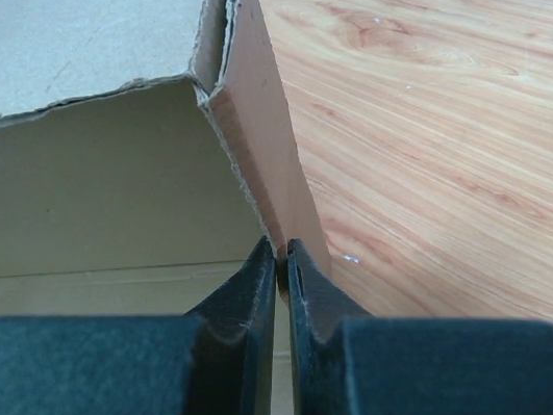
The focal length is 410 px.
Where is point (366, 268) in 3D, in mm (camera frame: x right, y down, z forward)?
(52, 36, 237)

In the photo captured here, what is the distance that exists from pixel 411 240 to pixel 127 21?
7.87 inches

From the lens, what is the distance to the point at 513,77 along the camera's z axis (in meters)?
0.300

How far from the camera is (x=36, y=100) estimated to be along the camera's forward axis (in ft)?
0.269

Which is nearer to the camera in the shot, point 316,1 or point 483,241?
point 483,241

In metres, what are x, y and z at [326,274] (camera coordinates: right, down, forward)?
(0.027, 0.036, 0.220)

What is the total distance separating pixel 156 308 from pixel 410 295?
0.478 ft

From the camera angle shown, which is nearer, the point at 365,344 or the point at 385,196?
the point at 365,344

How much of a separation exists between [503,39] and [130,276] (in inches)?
13.59

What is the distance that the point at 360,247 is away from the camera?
246 millimetres

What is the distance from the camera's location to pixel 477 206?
0.796 feet

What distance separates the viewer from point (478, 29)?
34.6 cm

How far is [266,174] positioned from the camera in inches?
4.11

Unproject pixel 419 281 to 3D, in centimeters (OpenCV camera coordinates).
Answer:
(7.9, 4.1, 22.4)

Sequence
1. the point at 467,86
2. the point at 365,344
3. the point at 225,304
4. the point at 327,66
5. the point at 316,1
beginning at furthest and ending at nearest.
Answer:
the point at 316,1 > the point at 327,66 > the point at 467,86 > the point at 225,304 > the point at 365,344

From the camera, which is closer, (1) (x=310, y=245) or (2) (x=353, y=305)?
(2) (x=353, y=305)

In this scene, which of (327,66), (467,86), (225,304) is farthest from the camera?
(327,66)

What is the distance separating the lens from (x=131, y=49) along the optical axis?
82 mm

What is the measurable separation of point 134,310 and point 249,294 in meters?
0.176

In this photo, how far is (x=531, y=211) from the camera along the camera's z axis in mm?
232

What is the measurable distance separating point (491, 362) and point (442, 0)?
44.2 cm

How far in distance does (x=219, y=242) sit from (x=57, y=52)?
0.135 metres

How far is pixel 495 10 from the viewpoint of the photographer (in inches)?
14.01
